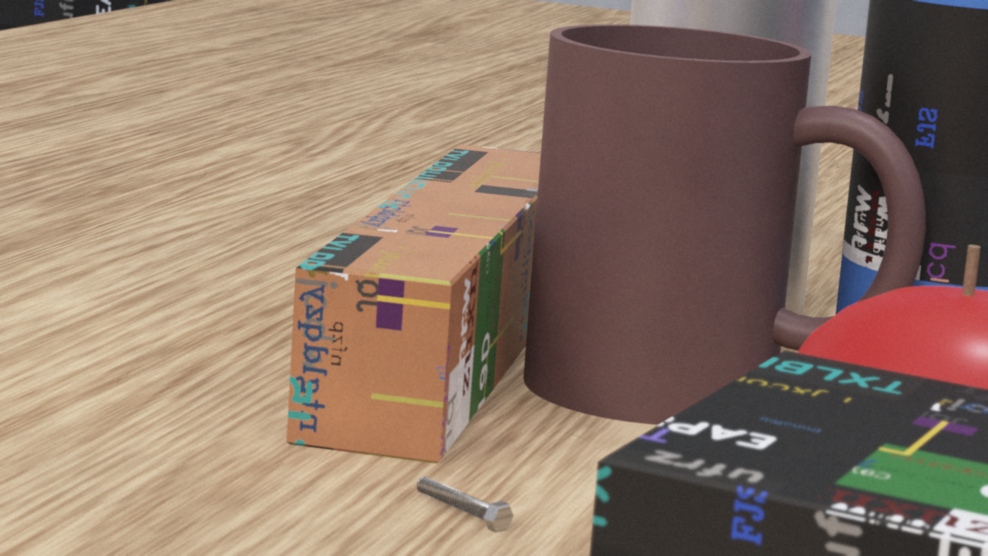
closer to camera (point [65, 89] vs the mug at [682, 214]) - The mug at [682, 214]
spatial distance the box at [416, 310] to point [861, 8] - 139.2in
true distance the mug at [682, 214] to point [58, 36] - 28.6in
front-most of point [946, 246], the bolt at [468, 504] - The bolt at [468, 504]
